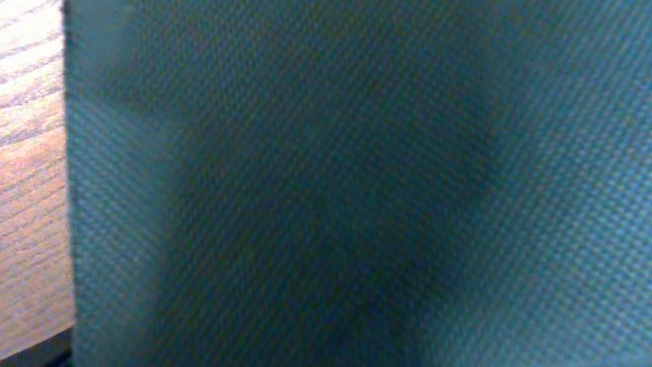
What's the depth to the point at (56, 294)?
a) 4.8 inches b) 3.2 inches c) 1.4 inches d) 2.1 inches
a)
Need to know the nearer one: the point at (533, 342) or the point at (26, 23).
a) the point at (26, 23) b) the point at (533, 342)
b)
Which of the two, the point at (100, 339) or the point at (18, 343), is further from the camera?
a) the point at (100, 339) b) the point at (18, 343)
b)
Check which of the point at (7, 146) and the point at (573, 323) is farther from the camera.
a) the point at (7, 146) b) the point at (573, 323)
a)
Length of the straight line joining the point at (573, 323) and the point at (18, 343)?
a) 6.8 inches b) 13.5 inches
a)
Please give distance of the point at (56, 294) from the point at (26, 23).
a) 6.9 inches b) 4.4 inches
b)
